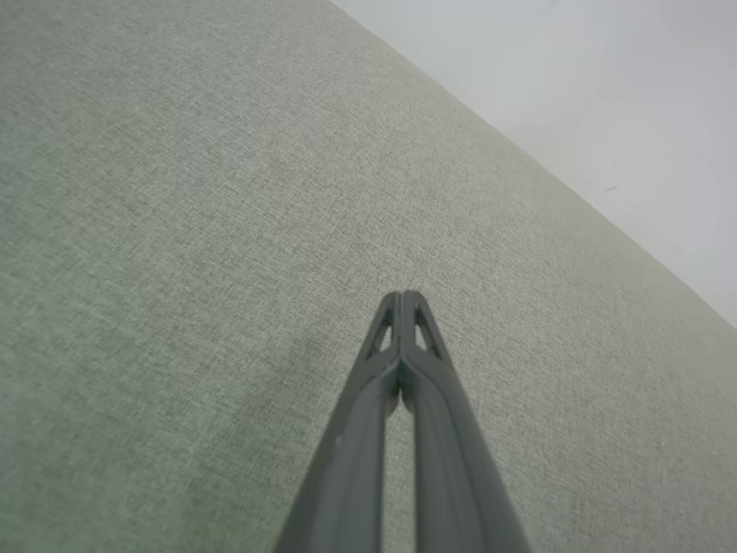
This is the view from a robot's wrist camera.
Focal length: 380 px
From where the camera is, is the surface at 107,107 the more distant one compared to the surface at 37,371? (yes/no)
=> yes
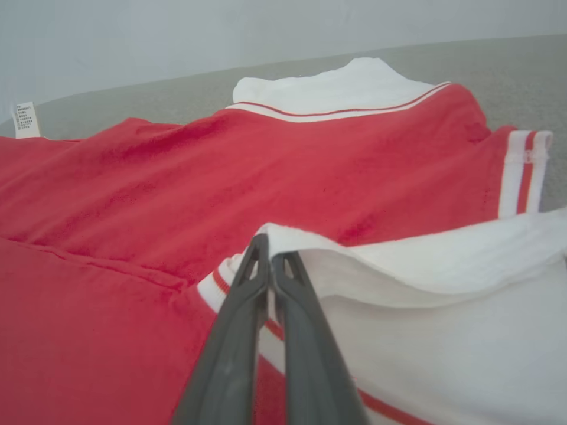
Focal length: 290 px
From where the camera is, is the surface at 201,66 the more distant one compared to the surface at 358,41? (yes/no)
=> yes
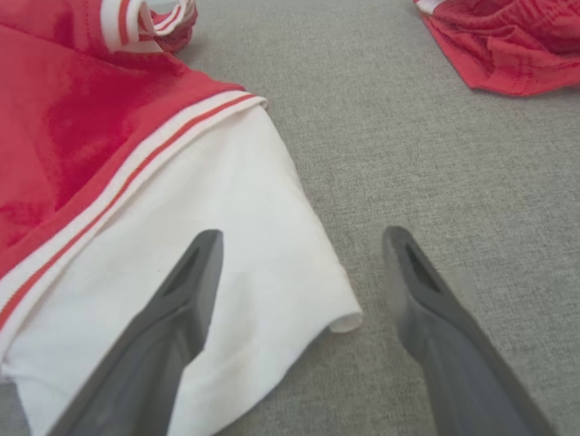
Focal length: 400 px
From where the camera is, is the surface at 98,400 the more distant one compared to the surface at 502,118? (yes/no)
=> no
